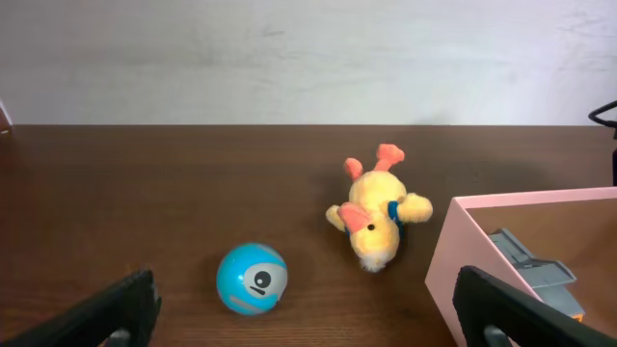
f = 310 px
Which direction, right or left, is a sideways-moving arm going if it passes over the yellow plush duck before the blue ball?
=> Left
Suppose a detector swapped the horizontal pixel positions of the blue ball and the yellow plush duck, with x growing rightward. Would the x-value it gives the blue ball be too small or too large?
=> Too large
